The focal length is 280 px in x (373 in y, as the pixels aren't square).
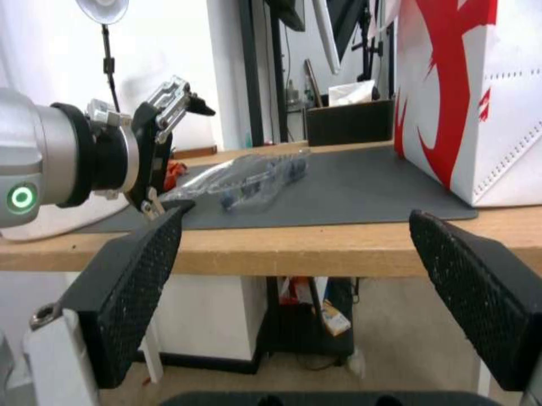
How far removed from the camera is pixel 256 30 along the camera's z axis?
111.1 cm

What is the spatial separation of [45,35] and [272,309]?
4.144 ft

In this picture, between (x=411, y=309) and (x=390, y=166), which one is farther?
(x=411, y=309)

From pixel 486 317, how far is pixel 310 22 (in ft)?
9.392

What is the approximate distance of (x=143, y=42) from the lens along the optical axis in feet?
3.072

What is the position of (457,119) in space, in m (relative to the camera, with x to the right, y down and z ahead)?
(0.198, -0.071, 0.291)

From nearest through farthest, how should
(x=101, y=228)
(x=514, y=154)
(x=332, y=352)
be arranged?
1. (x=514, y=154)
2. (x=101, y=228)
3. (x=332, y=352)

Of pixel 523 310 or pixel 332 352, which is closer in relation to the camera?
pixel 523 310

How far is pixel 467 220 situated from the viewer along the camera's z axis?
0.268 meters

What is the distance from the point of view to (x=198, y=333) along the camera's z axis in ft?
4.171

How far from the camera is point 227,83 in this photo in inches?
39.68

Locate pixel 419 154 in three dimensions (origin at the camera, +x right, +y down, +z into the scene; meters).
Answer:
(0.220, -0.060, 0.408)

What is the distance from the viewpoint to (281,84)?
4.810 feet

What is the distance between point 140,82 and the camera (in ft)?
3.189

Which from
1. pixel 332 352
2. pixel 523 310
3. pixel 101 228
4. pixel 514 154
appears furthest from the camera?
pixel 332 352

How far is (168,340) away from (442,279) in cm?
143.5

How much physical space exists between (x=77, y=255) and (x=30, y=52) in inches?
42.18

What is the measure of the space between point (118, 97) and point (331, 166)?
862 mm

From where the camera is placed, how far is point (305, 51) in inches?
104.21

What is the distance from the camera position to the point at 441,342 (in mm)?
1240

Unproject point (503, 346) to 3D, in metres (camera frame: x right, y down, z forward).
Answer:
(0.061, 0.027, 0.072)

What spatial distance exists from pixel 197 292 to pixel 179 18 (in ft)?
2.684

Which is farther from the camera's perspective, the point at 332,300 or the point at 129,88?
the point at 332,300
